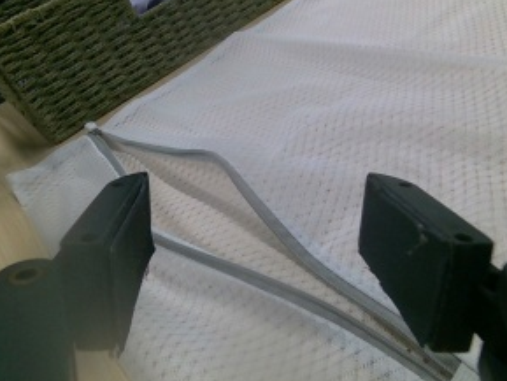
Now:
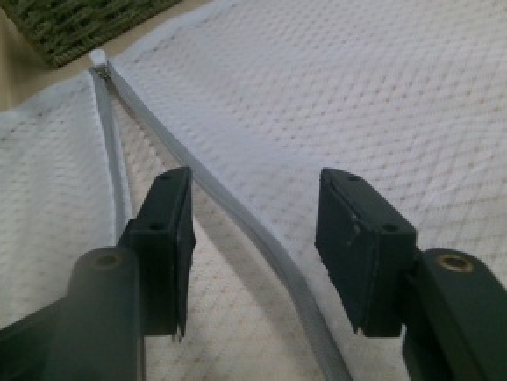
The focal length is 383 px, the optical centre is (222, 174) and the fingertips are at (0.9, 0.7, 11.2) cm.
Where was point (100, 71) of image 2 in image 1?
[94, 131]
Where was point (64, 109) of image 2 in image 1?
[72, 159]
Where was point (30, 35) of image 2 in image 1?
[40, 122]
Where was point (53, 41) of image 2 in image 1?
[56, 125]
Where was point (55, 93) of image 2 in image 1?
[63, 151]
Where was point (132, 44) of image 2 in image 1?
[111, 117]
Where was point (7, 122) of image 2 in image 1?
[32, 173]
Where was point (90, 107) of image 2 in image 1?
[94, 153]
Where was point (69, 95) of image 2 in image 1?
[74, 149]
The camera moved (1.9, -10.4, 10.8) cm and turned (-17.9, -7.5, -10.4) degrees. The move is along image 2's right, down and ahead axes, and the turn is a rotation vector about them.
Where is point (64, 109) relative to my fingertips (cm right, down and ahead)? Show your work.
Same point in image 1: (72, 159)
Lens distortion: small
With the camera's turn undone = (72, 159) rotated by (17.9, 7.5, 10.4) degrees = (135, 13)
Parallax in y = 13 − 109 = -96 px
Pixels from centre = 13 − 174 = -161 px
Depth = (focal length × move down − pixels from centre × move ahead) / parallax = (383 × (-10.4) − (-161) × 10.8) / (-96) = (-3983.2 − (-1738.8)) / (-96) = -2244.4 / (-96) = 23.4 cm
Right of the camera = (x − centre x) × depth / focal length = (64 − 222) × 23.4 / 383 = -9.7 cm
Down from the camera = (y − centre y) × depth / focal length = (109 − 174) × 23.4 / 383 = -4.0 cm
Offset = (right, down, depth) − fingertips = (-9.7, -4.0, 23.4) − (0.9, 0.7, 11.2) = (-10.6, -4.7, 12.2) cm
Between the fingers? no
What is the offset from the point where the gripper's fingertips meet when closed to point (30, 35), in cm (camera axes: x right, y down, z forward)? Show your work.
Same point in image 1: (40, 122)
Lens distortion: small
With the camera's turn undone = (40, 122) rotated by (17.9, 7.5, 10.4) degrees = (106, -34)
Parallax in x = 106 − 30 = 76 px
Pixels from centre = 106 − 222 = -116 px
Depth = (focal length × move right − pixels from centre × move ahead) / parallax = (383 × 1.9 − (-116) × 10.8) / 76 = (727.7 − (-1252.8)) / 76 = 1980.5 / 76 = 26.1 cm
Right of the camera ≈ -13.2 cm
Down from the camera ≈ -9.6 cm
Offset = (right, down, depth) − fingertips = (-13.2, -9.6, 26.1) − (0.9, 0.7, 11.2) = (-14.1, -10.3, 14.9) cm
Between the fingers? no
